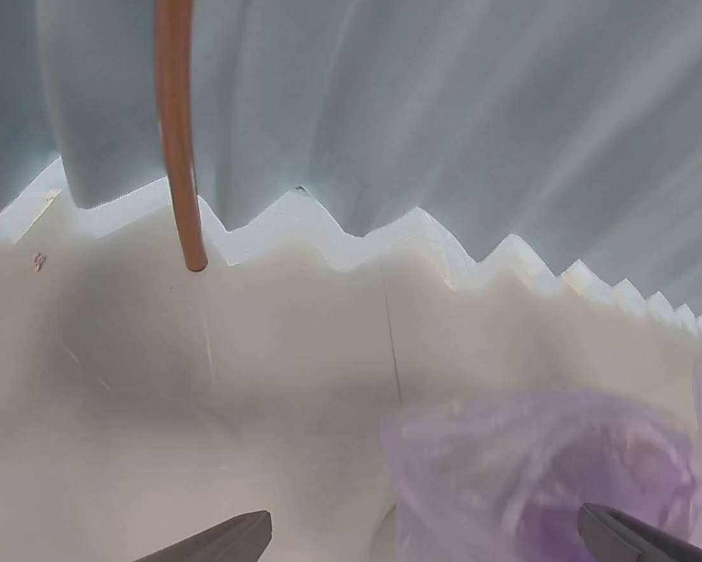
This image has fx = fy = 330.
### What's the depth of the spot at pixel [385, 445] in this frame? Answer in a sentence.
The spot at pixel [385, 445] lies at roughly 334 millimeters from the camera.

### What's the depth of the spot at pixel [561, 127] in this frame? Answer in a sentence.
The spot at pixel [561, 127] lies at roughly 358 millimeters from the camera.

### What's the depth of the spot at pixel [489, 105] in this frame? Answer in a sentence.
The spot at pixel [489, 105] lies at roughly 406 millimeters from the camera.

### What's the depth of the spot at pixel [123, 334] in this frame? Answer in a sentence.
The spot at pixel [123, 334] lies at roughly 351 millimeters from the camera.

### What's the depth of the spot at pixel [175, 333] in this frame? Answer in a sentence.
The spot at pixel [175, 333] lies at roughly 369 millimeters from the camera.

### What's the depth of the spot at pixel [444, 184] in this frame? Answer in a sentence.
The spot at pixel [444, 184] lies at roughly 514 millimeters from the camera.

